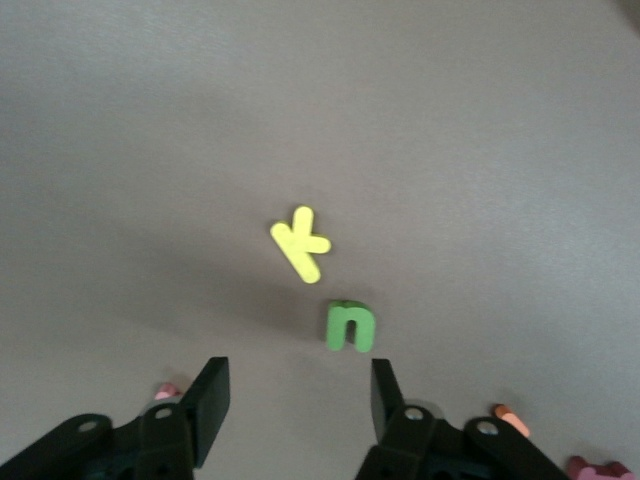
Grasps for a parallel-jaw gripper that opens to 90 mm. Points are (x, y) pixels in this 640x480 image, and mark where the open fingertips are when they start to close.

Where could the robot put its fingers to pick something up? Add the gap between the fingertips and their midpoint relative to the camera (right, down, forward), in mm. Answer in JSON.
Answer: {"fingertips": [[268, 266], [343, 221]], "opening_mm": 42, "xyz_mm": [-8, 0, 187]}

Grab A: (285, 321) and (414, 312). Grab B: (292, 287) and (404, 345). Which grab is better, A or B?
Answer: A

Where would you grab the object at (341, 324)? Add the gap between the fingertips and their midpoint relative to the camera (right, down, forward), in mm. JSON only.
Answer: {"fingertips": [[307, 323], [393, 324]], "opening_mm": 44, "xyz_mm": [14, 40, 196]}

